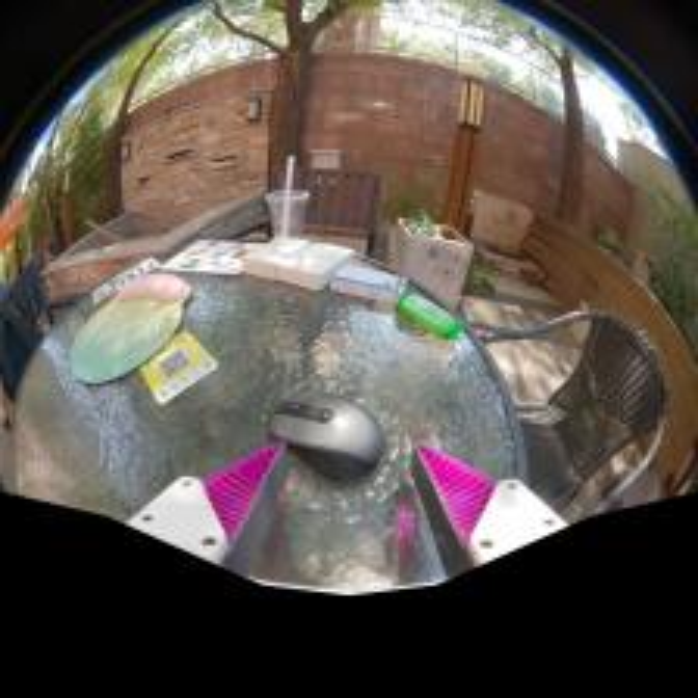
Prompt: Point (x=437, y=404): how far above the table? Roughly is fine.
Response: 0 centimetres

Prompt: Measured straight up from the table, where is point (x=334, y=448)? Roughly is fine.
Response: 3 centimetres

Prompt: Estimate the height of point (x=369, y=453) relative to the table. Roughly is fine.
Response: 2 centimetres

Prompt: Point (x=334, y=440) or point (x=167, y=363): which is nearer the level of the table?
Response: point (x=167, y=363)

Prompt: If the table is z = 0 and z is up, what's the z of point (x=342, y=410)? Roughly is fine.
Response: 3 centimetres

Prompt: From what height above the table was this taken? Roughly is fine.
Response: 20 centimetres

